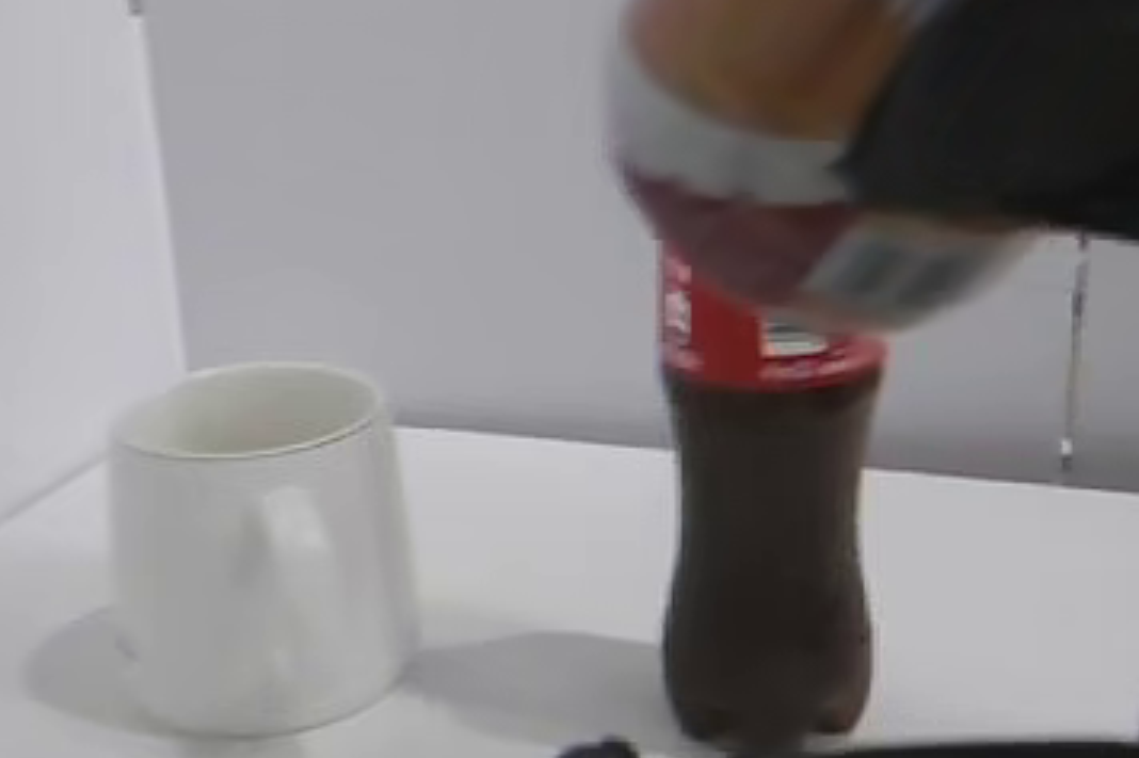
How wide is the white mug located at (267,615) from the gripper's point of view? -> Approximately 8.5 centimetres
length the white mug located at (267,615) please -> Approximately 12.0 centimetres
